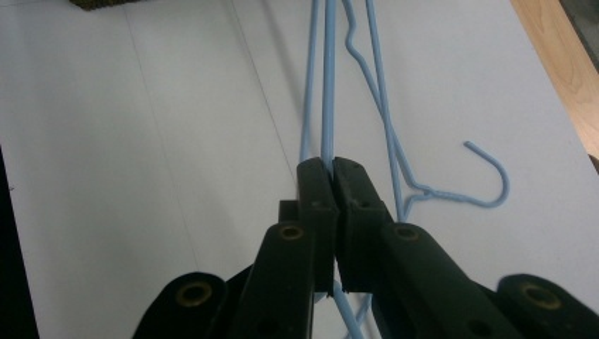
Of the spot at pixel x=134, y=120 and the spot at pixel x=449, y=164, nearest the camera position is the spot at pixel x=134, y=120.
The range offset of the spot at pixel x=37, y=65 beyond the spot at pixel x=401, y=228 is 7 inches.
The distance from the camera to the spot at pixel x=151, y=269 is 9 inches.
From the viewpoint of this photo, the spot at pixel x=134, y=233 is 9 inches away.
